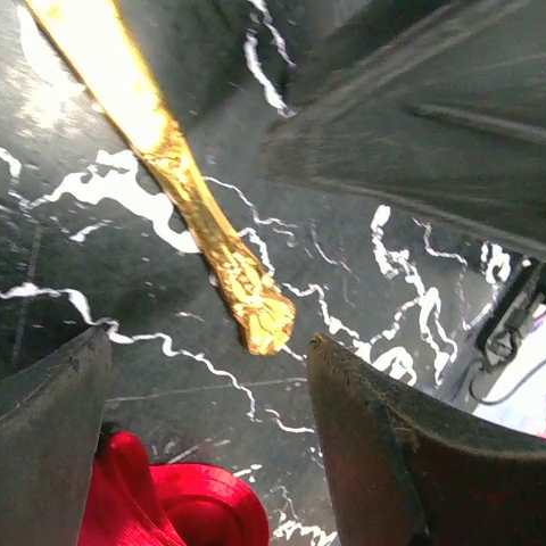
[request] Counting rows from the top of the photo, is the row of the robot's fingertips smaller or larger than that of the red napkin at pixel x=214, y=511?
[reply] smaller
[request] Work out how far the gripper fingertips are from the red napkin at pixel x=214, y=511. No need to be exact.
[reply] 4 in
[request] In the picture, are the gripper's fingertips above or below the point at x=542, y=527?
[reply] above
